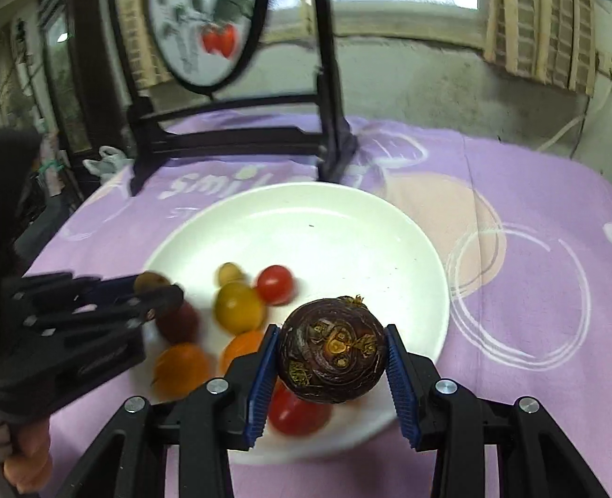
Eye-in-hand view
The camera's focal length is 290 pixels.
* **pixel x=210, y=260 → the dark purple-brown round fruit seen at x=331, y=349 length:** 0.20 m
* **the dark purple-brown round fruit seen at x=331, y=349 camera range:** 0.10 m
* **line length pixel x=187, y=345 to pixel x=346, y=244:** 0.16 m
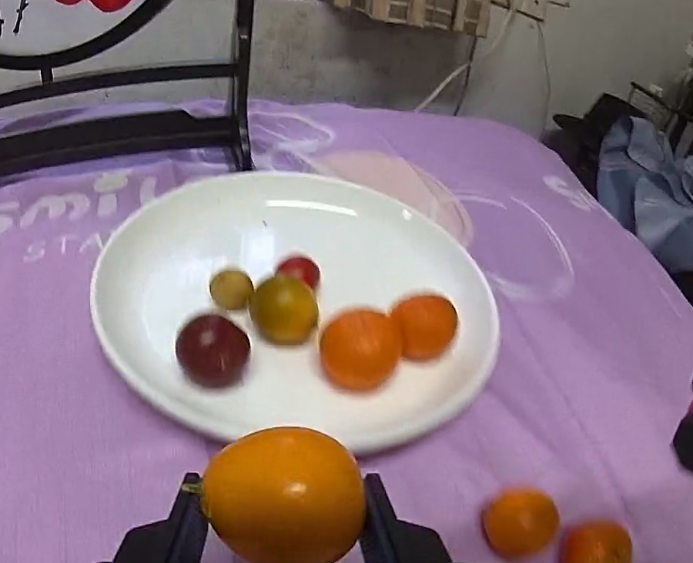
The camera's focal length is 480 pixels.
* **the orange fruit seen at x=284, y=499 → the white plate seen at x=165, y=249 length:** 0.26 m
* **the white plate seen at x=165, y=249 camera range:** 0.32 m
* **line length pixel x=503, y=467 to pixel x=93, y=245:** 0.32 m
